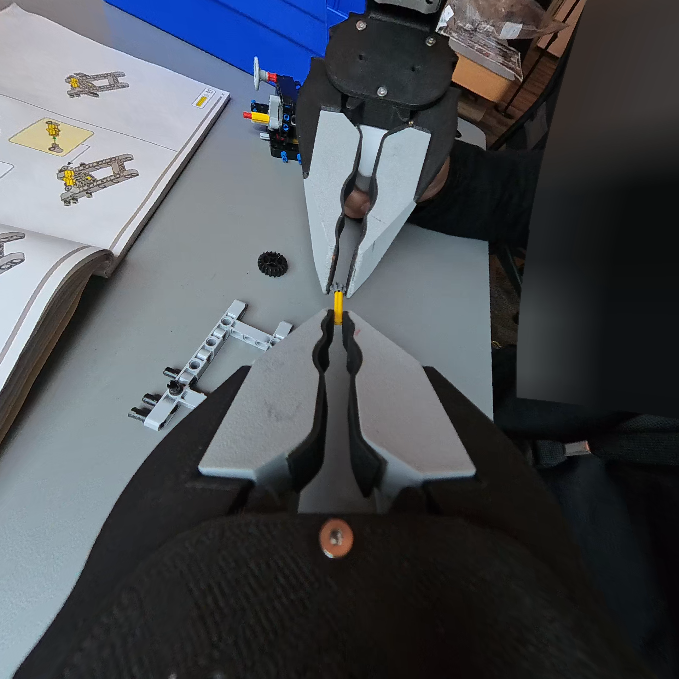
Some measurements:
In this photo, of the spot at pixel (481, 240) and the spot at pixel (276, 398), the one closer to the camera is the spot at pixel (276, 398).
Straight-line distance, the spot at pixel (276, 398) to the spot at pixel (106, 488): 0.105 metres.
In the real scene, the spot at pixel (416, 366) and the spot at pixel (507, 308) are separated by 1.505 metres, point to point.
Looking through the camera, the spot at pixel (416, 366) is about 0.095 metres away.
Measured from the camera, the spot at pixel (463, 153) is 0.271 metres away.
